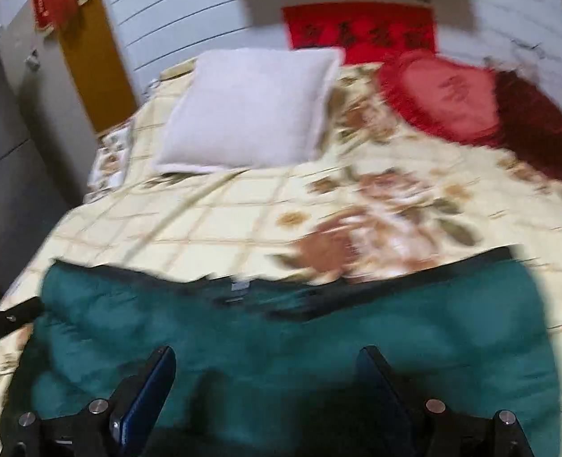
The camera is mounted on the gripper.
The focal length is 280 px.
- Pixel (152, 240) closer than pixel (301, 239)?
- No
- I want to know how far pixel (261, 129) is from pixel (147, 226). Report lengths in centimetres.
- Approx. 30.8 centimeters
- Is there a red round cushion in this image?
- Yes
- Locate a white pillow and estimate the distance from the camera (centimetres).
- (251, 107), 56.9 centimeters
